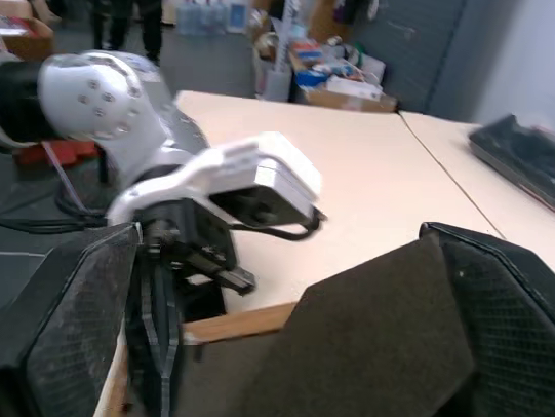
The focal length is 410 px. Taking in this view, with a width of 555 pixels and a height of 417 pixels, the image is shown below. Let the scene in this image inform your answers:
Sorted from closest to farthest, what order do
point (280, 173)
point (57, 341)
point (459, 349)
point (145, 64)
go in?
point (57, 341) < point (459, 349) < point (280, 173) < point (145, 64)

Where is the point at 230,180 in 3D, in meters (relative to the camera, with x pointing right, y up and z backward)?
(-0.023, 0.014, -0.192)

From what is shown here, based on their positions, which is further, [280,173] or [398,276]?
[280,173]

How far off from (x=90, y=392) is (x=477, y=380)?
71 millimetres

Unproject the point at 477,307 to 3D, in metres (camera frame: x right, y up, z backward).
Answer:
(0.039, -0.019, -0.082)

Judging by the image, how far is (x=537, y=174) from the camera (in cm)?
55.8

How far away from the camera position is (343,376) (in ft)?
0.376

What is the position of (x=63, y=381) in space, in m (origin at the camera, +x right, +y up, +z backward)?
(-0.033, -0.027, -0.061)

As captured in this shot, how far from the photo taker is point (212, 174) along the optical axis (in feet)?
0.656

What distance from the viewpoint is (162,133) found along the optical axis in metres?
0.255

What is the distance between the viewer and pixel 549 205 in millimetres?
540

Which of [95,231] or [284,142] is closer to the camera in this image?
[95,231]

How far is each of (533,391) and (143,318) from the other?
0.443 feet

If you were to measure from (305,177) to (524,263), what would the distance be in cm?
13.2

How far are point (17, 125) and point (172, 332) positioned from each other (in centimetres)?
20.2

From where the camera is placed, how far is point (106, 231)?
91 millimetres

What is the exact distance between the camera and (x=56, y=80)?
0.806 feet

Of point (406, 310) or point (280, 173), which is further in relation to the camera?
point (280, 173)

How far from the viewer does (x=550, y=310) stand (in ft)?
0.218

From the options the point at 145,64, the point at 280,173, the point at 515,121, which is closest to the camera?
the point at 280,173

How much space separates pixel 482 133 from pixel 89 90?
59.8 cm

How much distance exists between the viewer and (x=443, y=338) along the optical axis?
91 mm

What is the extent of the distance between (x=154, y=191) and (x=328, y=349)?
0.126 meters
